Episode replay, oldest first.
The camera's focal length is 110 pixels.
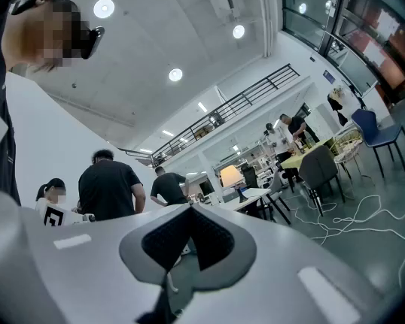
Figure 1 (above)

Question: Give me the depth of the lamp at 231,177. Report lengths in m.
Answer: 1.02

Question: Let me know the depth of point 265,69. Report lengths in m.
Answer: 3.52

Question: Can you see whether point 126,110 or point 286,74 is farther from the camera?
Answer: point 126,110

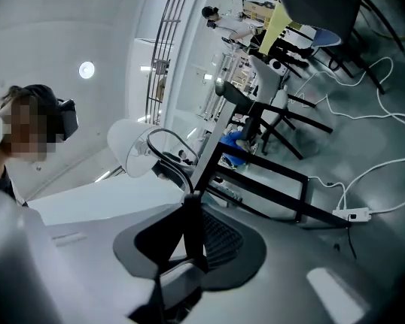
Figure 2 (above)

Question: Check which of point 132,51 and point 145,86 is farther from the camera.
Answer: point 145,86

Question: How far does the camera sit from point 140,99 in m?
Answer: 4.84

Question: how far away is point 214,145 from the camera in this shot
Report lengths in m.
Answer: 0.18

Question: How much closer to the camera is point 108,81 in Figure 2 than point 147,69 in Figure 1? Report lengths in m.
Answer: 0.53

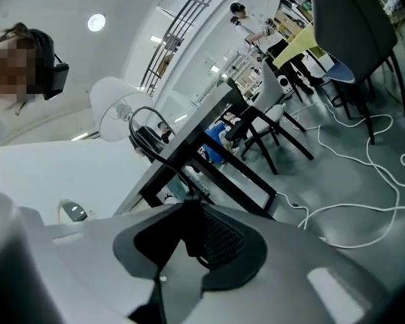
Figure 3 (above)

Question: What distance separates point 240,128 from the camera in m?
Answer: 1.37

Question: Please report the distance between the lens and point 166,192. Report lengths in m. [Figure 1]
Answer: 1.99

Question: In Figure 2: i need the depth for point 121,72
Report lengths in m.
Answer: 2.85

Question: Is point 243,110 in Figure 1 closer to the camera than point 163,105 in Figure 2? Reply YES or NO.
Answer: NO

